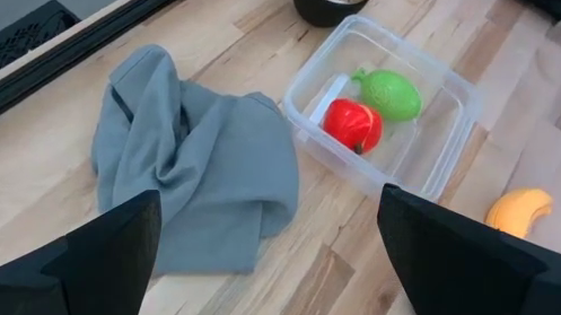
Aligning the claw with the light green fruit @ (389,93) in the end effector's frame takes 6.3 inches right and 1.3 inches down.
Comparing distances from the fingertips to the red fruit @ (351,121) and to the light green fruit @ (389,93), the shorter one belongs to the red fruit.
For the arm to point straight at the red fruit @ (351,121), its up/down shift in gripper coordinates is 1.9 inches down.
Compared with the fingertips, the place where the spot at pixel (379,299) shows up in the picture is lower.
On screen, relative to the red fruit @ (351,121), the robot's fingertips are lower.
